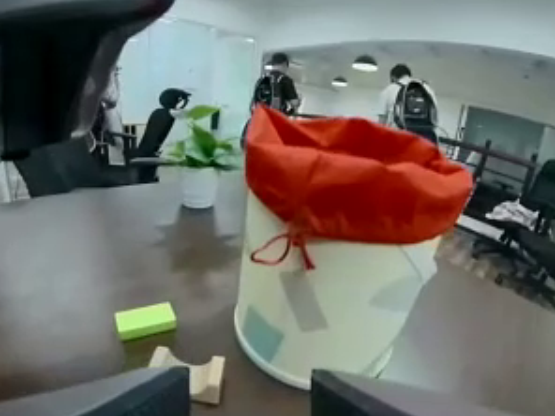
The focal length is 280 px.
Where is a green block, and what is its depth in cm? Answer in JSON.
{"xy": [158, 319], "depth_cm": 28.6}
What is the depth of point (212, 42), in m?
4.195
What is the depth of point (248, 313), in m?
0.259
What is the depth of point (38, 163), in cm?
88.3
